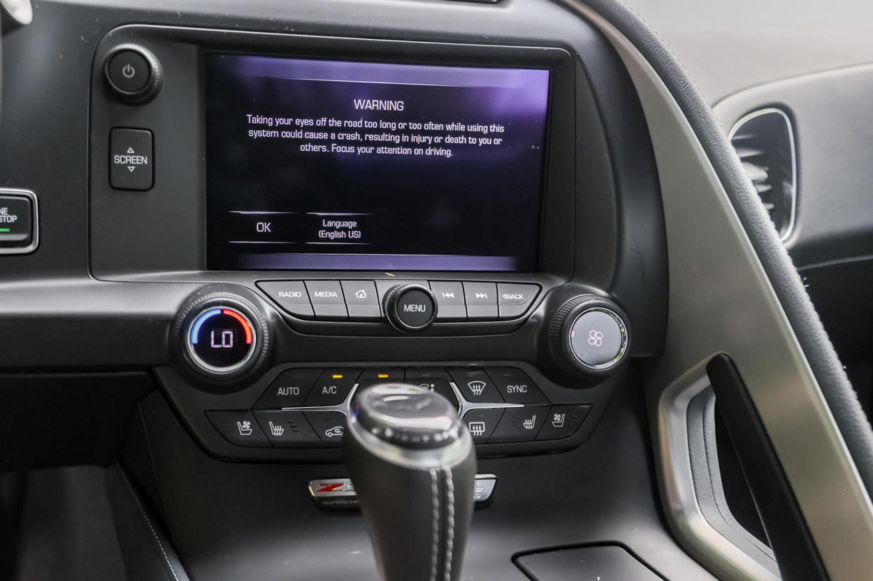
What is the distance between the camera and the button panel at (x=335, y=393)?
[1] 417 millimeters
[2] 635 millimeters
Answer:
[2]
depth of the spot at (x=288, y=514)
[1] 230 millimeters
[2] 643 millimeters
[3] 385 millimeters
Answer:
[2]
What's the distance to the infotainment touchscreen at (x=372, y=165) from the camera position?
[1] 971 millimeters
[2] 643 millimeters
[3] 426 millimeters
[4] 282 millimeters
Answer:
[2]
Estimate the true distance between the touchscreen display bezel at (x=474, y=59) and the gear shift lever at (x=412, y=505).
[1] 71 millimeters
[2] 267 millimeters
[3] 172 millimeters
[4] 110 millimeters
Answer:
[2]
Could you estimate how far the air vent at (x=769, y=163) is from the camera?
[1] 396 millimeters
[2] 809 millimeters
Answer:
[2]
what's the real distance the air vent at (x=769, y=163) to the button panel at (x=335, y=393)
[1] 771 millimeters
[2] 77 millimeters
[3] 166 millimeters
[4] 357 millimeters
Answer:
[4]
Can you tell if the gear shift lever at (x=412, y=505) is more than 1100 millimeters away from the camera?
[1] Yes
[2] No
Answer:
[2]
Tell me the distance between the camera and the touchscreen display bezel at (x=474, y=59).
[1] 649 millimeters
[2] 338 millimeters
Answer:
[1]
